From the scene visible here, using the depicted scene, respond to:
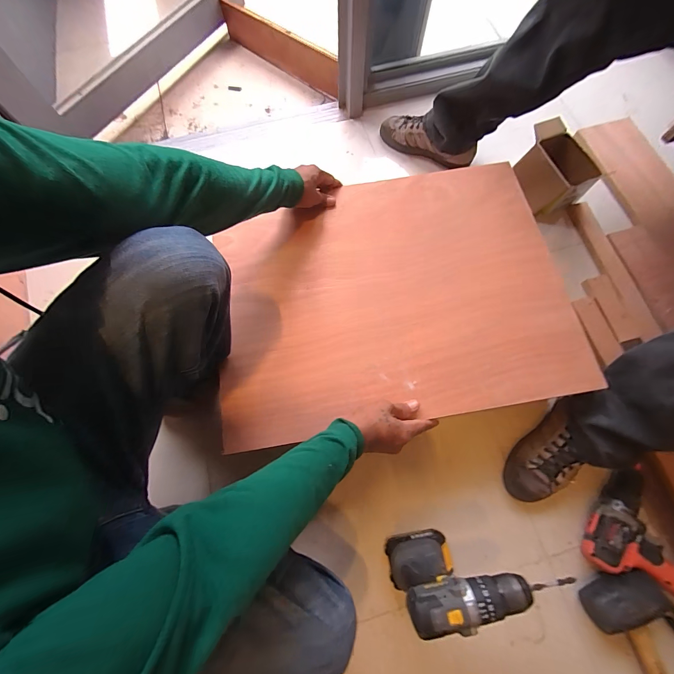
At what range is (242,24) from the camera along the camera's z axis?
1.033 m

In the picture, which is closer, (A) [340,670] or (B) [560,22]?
(A) [340,670]

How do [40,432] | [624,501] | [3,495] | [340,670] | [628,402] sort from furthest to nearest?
[624,501] > [628,402] > [340,670] > [40,432] > [3,495]

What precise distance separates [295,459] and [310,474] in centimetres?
2.9

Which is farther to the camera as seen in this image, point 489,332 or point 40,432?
point 489,332

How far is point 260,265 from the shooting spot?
60.1 centimetres

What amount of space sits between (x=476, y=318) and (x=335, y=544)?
1.624 ft

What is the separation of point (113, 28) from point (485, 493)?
2.266m

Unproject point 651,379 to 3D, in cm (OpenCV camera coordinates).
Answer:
(48.5, 6.6, 48.5)

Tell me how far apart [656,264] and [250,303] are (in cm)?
92.4

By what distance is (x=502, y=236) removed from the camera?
60.9cm

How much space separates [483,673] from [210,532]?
61.4 cm

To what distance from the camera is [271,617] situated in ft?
1.195

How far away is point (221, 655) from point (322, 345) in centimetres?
40.8

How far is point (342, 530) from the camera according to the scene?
23.55 inches

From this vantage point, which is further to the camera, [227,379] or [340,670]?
[227,379]

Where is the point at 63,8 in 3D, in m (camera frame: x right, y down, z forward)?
(-0.915, -1.096, 1.033)

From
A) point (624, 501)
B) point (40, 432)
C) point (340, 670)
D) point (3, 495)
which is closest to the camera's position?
point (3, 495)

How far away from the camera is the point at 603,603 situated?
0.517 metres

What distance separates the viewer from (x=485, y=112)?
688mm

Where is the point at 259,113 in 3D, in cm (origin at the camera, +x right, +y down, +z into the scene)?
(-25.6, -73.8, 102.6)

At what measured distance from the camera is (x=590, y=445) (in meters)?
0.535

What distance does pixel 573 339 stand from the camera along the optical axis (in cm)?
54.9
